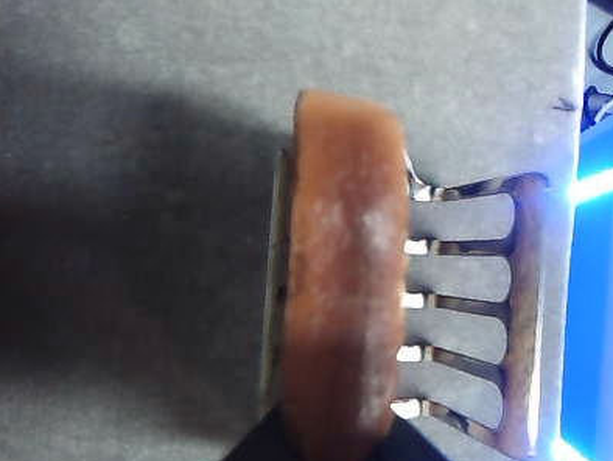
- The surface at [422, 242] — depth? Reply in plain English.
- The camera is separated from the surface at [422, 242] by 9.8 in.
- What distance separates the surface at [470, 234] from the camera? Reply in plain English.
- In this image, the depth of the surface at [470, 234] is roughly 9.9 in.
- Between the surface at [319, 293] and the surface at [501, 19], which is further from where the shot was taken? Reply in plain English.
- Between the surface at [319, 293] and the surface at [501, 19], the one that lies farther from the camera is the surface at [501, 19].
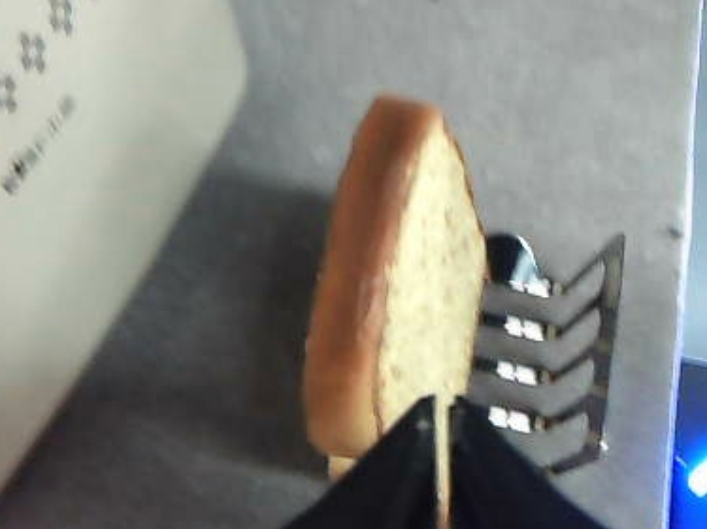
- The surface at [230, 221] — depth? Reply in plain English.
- The camera is separated from the surface at [230, 221] by 14.4 in.
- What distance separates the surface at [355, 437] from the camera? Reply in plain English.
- In this image, the depth of the surface at [355, 437] is roughly 7.4 in.
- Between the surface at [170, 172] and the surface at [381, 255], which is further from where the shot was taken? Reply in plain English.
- Between the surface at [170, 172] and the surface at [381, 255], the one that lies farther from the camera is the surface at [170, 172].
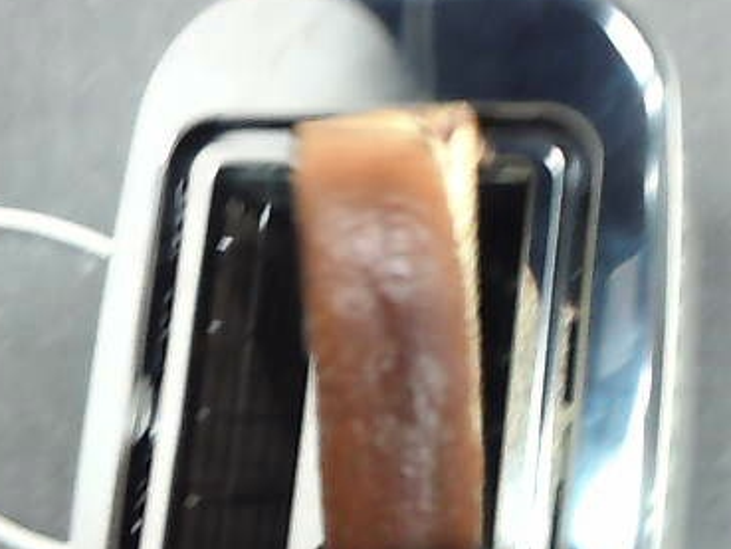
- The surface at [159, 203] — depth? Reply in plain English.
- The camera is separated from the surface at [159, 203] by 10.2 in.
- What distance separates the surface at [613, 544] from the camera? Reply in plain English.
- In this image, the depth of the surface at [613, 544] is roughly 7.7 in.
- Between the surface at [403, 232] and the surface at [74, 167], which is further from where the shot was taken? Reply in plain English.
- Between the surface at [403, 232] and the surface at [74, 167], the one that lies farther from the camera is the surface at [74, 167].
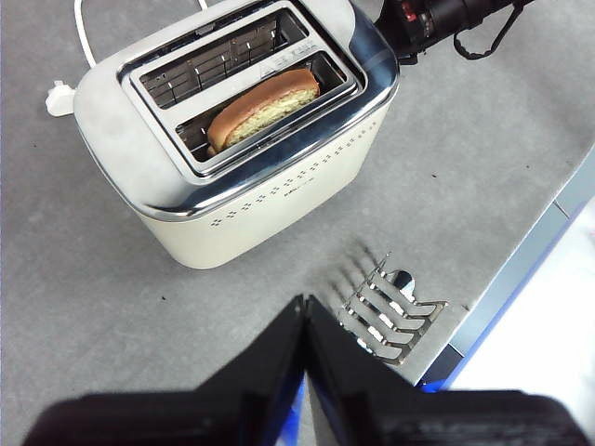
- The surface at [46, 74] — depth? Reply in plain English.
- The camera is separated from the surface at [46, 74] by 20.8 in.
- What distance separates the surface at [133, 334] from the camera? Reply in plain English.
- In this image, the depth of the surface at [133, 334] is roughly 17.2 in.
